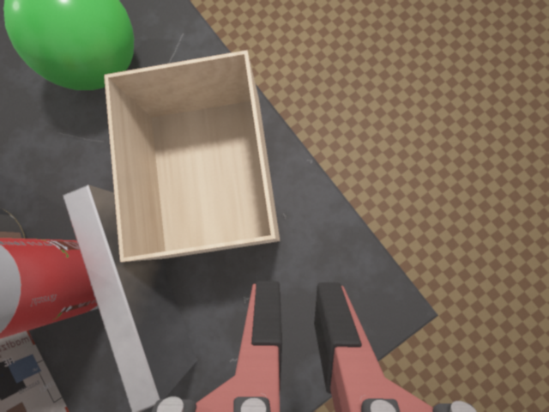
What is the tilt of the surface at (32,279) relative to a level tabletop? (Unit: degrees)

90

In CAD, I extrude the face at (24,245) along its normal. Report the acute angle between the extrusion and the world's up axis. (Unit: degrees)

89

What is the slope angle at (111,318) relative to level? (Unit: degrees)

0

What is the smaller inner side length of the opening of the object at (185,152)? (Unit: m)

0.072

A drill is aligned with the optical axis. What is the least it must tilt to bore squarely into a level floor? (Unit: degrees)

8

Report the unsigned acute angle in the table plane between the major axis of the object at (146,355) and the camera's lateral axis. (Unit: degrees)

68

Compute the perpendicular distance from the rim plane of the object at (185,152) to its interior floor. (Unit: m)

0.054

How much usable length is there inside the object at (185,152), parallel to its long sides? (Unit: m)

0.094

